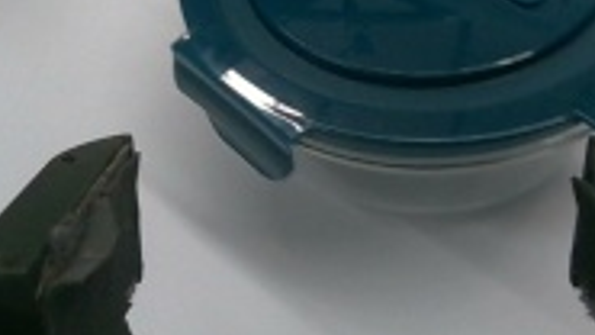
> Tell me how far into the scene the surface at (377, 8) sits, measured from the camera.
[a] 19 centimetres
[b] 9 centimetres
[a] 19 centimetres
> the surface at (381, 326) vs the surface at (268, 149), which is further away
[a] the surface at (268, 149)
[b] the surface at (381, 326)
[b] the surface at (381, 326)
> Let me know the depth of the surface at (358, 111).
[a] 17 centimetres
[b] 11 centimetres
[a] 17 centimetres
